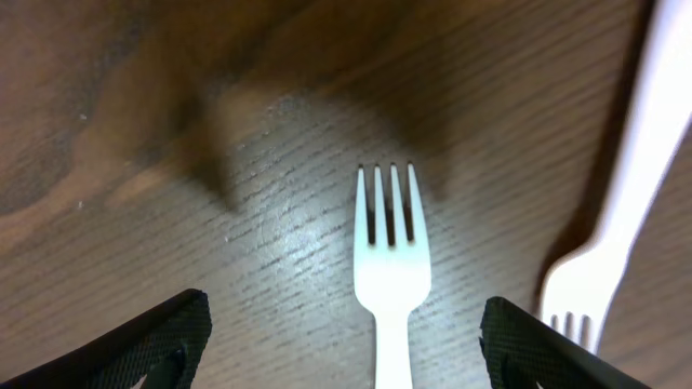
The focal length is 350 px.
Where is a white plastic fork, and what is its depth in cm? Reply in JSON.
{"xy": [390, 266], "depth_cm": 11.5}
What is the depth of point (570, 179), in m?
0.11
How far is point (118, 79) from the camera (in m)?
0.10
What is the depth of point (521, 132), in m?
0.11
